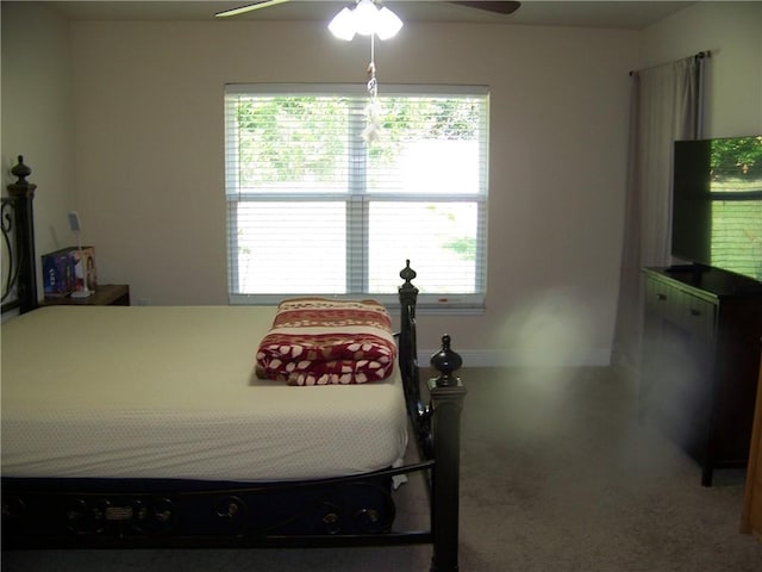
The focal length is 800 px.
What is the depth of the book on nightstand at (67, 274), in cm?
460.2
